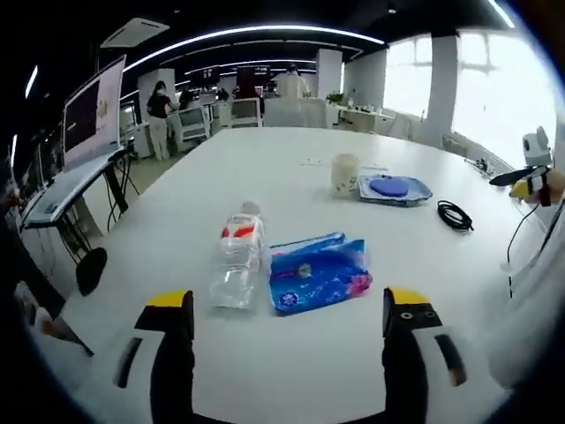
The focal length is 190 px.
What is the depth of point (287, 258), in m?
0.234
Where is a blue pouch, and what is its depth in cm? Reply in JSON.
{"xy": [311, 280], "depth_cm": 21.7}
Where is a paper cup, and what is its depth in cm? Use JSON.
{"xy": [346, 162], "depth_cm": 38.7}
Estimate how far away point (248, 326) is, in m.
0.180
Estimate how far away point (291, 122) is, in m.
1.222
